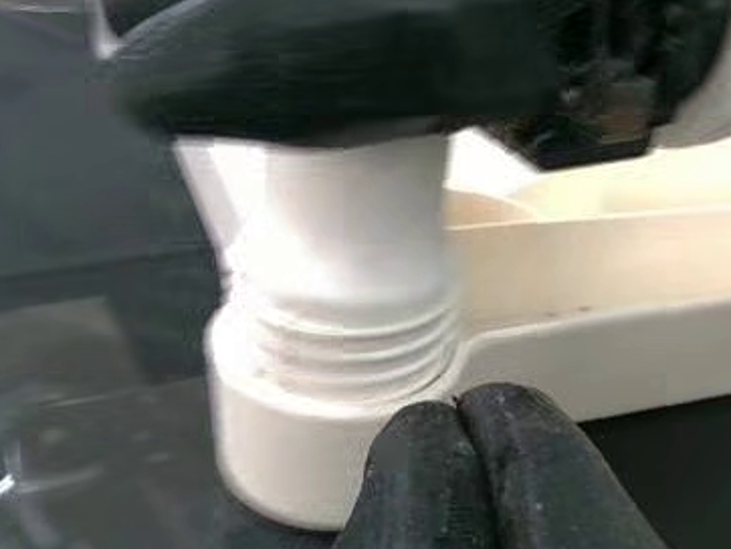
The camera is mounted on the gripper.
What is the distance between the camera and point (566, 541) in centimeters? Number only.
6.3
I'm trying to tell which is farther from the camera, point (108, 533) or point (269, 95).
point (108, 533)
Would you say point (410, 81) or point (285, 527) is farther from the camera?
point (285, 527)
How far is point (410, 81) located from point (162, 513) in centimeters? Number only.
12.0
